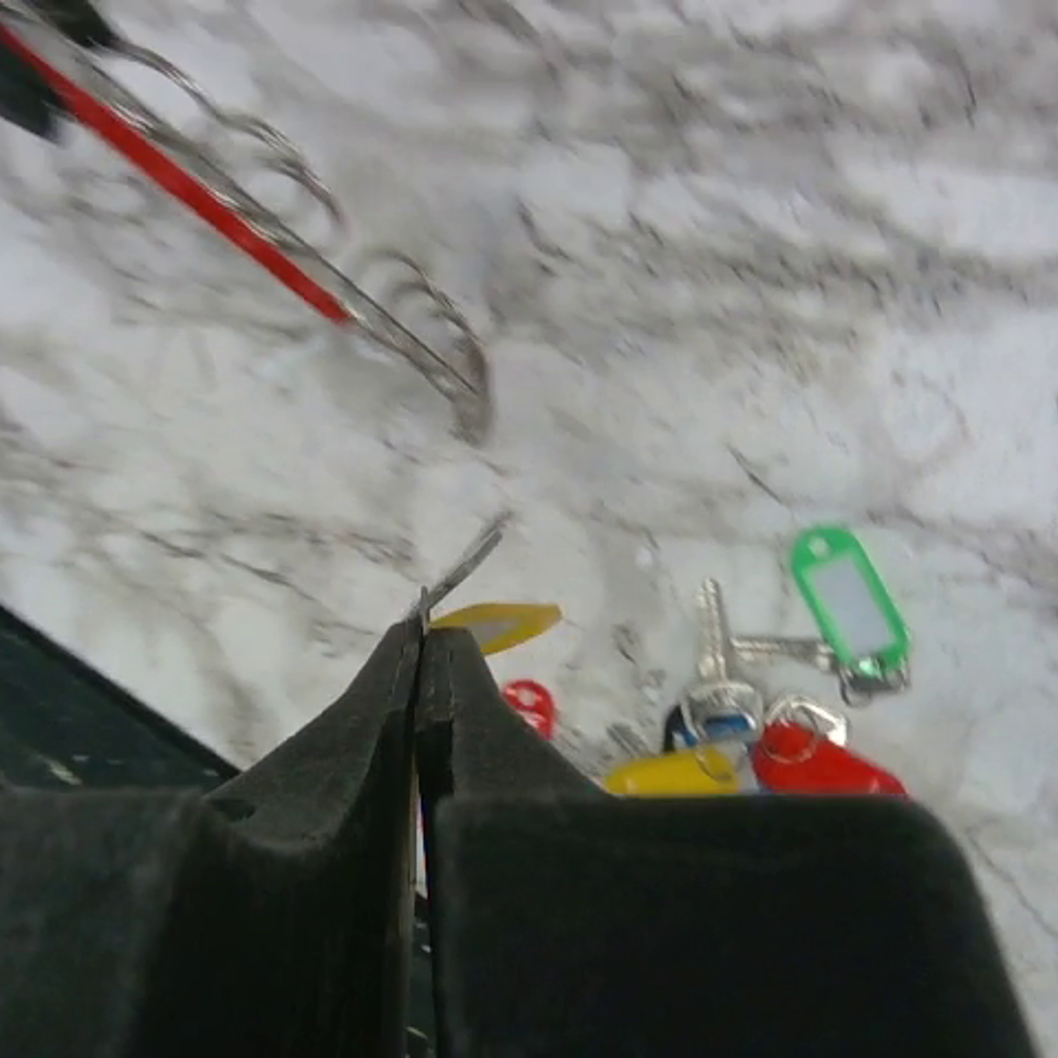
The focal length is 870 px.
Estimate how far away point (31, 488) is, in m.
0.392
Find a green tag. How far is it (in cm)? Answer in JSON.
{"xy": [862, 627], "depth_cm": 26.6}
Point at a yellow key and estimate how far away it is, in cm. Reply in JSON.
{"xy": [691, 772], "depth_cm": 27.8}
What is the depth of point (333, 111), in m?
0.334
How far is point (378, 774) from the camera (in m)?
0.084
